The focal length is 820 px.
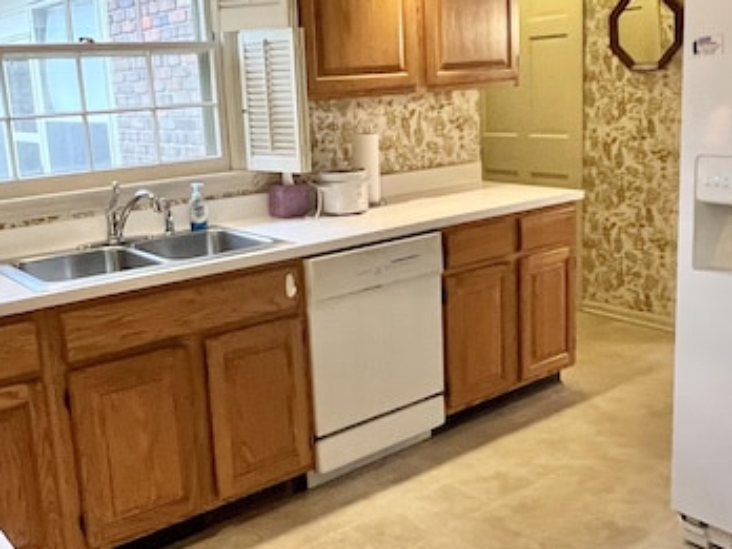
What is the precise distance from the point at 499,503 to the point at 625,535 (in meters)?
0.42

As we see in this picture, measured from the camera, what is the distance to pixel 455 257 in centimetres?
318

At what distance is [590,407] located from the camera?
11.7 feet

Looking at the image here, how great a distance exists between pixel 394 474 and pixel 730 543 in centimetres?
115

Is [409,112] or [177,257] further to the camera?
[409,112]

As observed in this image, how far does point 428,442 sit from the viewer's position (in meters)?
3.30

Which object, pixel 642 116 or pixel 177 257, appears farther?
pixel 642 116

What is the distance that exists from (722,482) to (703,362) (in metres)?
0.35

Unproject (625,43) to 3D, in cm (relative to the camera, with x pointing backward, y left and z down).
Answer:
(-425, -137, -122)

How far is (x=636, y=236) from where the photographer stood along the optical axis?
448 centimetres

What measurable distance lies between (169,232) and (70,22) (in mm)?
811

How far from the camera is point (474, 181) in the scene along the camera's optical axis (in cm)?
397

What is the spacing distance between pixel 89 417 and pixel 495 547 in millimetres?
1279

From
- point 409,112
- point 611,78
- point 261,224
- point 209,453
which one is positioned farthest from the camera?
point 611,78

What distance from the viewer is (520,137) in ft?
16.1

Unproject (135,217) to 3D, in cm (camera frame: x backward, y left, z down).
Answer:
(-295, 83, -21)

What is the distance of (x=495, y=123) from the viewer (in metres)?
5.02

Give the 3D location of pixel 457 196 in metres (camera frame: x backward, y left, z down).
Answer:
(-3.58, -0.40, -0.35)

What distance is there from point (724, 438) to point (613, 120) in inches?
96.6

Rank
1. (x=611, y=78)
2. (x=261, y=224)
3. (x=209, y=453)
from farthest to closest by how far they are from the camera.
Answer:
1. (x=611, y=78)
2. (x=261, y=224)
3. (x=209, y=453)

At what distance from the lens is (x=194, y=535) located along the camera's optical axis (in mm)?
2714

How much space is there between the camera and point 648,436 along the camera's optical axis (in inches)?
128
